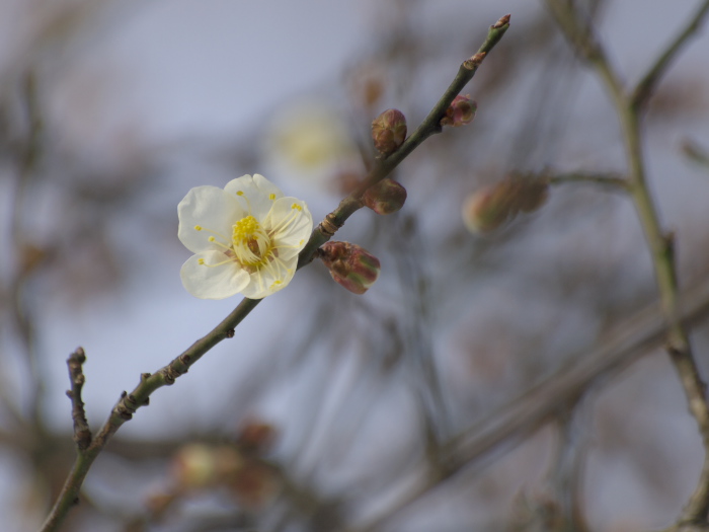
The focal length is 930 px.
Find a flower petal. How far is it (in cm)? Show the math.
Position in the image: (213, 276)
Edge pixels: (179, 273), (248, 280)
Size in the image = sqrt((248 - 179)^2 + (280 - 273)^2) = 69 px
Real size: about 1.2 cm
Distance = focal length * real size / size in the image = 930 * 1.2 / 69 = 16.2 cm
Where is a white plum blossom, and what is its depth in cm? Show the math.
Position in the image: (241, 238)
Edge pixels: (182, 266), (309, 211)
Size in the image = sqrt((309 - 182)^2 + (266 - 211)^2) = 138 px
Real size: about 2.5 cm
Distance = focal length * real size / size in the image = 930 * 2.5 / 138 = 16.8 cm
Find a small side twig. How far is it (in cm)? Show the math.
Position in the image: (77, 400)
Edge pixels: (77, 348), (82, 450)
Size in the image = sqrt((82 - 77)^2 + (450 - 348)^2) = 102 px
Real size: about 1.6 cm
Distance = focal length * real size / size in the image = 930 * 1.6 / 102 = 14.6 cm
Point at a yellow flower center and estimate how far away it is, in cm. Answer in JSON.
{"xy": [250, 242], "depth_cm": 16.9}
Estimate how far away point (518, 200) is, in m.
0.19
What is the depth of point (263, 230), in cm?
16.8
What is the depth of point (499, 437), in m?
0.22
